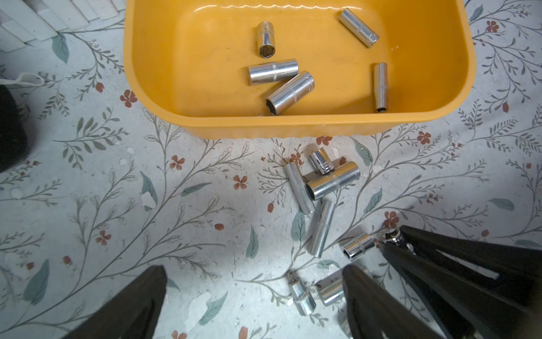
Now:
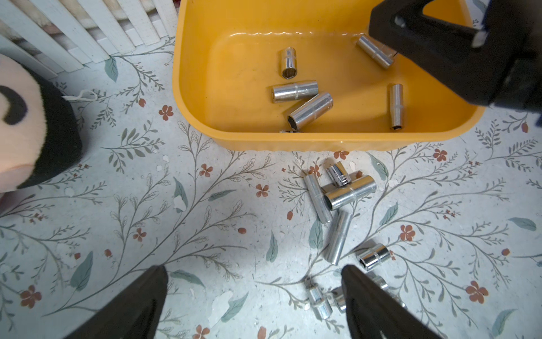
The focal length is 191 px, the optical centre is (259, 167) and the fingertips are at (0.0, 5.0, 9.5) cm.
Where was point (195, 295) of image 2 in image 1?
[169, 299]
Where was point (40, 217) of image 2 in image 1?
out of view
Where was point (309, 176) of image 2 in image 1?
[290, 165]
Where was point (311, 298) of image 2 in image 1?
[293, 293]
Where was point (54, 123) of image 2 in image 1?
out of view
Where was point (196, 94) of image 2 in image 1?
[158, 76]
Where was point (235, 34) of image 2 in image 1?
[205, 6]
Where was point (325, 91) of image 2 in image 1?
[305, 71]
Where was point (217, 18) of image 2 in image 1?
out of view
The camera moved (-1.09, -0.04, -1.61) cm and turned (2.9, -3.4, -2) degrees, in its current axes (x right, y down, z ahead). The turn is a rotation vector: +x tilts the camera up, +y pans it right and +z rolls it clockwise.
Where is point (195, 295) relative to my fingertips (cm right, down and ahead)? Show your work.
In image 1: (169, 299)
Lens distortion: small
Corrected for the turn = (169, 299) rotated by (-2.9, 3.4, 2) degrees = (175, 307)
Parallax in x = 175 - 195 = -20 px
Pixels from centre = 175 - 259 = -84 px
Depth = (focal length * move right - pixels from centre * move ahead) / parallax = (191 * (-1.09) - (-84) * (-1.61)) / (-20) = (-208.19 - 135.24) / (-20) = -343.43 / (-20) = 17.2 cm
Right of the camera: about -5.7 cm
Down from the camera: about 10.8 cm
Offset = (right, down, depth) - fingertips = (-5.7, 10.8, 17.2) - (0.0, 5.0, 9.5) = (-5.7, 5.8, 7.7) cm
Between the fingers? no
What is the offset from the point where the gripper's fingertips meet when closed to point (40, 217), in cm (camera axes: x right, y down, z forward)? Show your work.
In image 1: out of view, so can't triangulate
Estimated depth: about 19.2 cm
Right of the camera: about -22.1 cm
Down from the camera: about 4.8 cm
Offset = (right, down, depth) - fingertips = (-22.1, 4.8, 19.2) - (0.0, 5.0, 9.5) = (-22.1, -0.2, 9.7) cm
Between the fingers? no
